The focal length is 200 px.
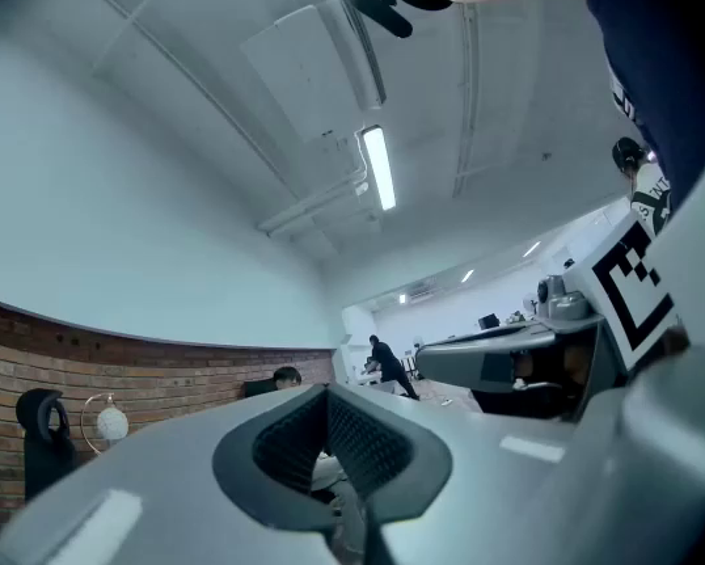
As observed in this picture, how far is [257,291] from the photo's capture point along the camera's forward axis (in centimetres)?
170.7

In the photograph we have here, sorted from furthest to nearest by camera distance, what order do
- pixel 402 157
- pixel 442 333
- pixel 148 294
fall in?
pixel 442 333, pixel 402 157, pixel 148 294

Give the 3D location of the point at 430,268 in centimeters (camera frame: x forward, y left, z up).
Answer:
(336.6, -135.2, 25.2)

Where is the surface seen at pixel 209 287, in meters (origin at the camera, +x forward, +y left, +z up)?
(1.166, 0.995, -0.032)

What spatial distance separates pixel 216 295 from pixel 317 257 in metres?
2.58

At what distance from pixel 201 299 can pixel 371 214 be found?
2359 mm

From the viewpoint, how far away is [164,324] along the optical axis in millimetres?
764

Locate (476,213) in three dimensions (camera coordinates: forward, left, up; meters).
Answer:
(3.383, -2.338, 1.296)

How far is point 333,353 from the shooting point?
3.23 metres

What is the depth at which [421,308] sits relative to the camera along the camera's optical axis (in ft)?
19.87

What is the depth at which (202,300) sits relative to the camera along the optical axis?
3.525 ft

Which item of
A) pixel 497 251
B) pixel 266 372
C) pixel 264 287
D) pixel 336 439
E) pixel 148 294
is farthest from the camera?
pixel 497 251

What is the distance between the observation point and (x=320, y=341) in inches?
105.96

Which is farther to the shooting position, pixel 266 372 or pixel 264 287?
pixel 264 287

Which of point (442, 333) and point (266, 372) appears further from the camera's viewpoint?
point (442, 333)

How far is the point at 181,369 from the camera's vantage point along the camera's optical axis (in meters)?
0.87

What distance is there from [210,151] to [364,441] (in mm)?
2257

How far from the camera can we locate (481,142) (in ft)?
8.32

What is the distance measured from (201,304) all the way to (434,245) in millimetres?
3497

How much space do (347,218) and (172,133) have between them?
7.705 ft

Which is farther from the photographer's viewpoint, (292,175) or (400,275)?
(400,275)

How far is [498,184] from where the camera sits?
340.0cm

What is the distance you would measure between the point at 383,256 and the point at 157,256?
3.28 metres
